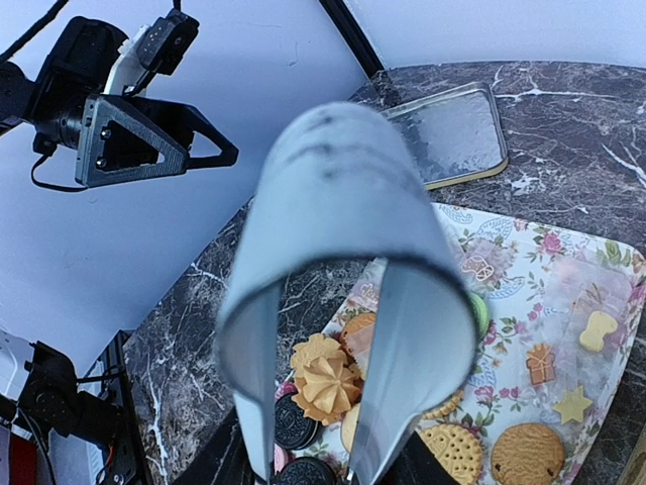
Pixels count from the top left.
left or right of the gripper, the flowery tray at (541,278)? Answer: right
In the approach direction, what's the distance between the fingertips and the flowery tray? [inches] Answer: 5 in
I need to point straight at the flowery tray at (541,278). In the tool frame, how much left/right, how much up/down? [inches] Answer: right by 6 in / down by 1 in
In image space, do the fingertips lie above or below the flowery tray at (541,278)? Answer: below
